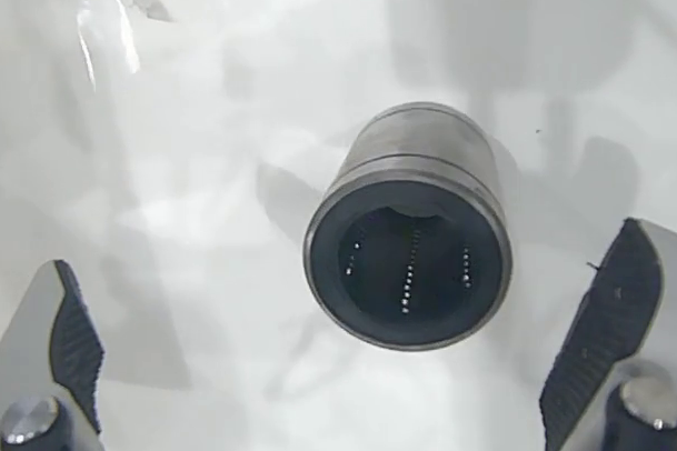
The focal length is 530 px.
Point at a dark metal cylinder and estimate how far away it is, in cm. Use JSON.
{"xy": [389, 284], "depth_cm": 14.6}
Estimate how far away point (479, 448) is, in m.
0.24
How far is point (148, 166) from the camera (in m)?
0.21
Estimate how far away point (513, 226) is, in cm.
19.2
